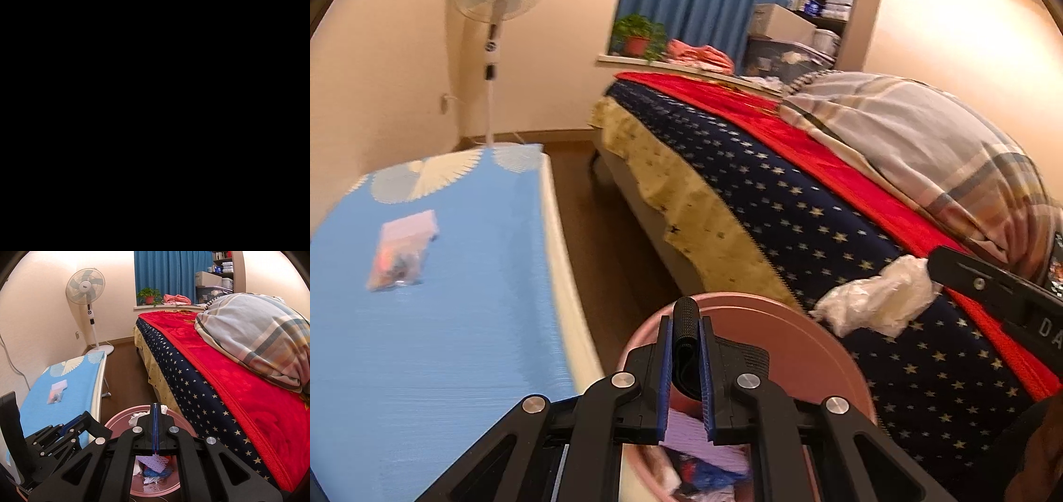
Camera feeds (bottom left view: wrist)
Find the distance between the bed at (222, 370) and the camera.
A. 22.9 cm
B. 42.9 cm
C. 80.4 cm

A

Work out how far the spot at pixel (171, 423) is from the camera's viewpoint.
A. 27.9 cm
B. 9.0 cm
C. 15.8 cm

B

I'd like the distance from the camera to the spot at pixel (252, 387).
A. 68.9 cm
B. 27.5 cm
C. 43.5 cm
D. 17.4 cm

D

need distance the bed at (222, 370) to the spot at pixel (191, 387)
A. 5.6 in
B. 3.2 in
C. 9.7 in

B

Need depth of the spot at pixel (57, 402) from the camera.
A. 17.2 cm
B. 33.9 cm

B

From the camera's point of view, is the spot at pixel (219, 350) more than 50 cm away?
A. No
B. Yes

A

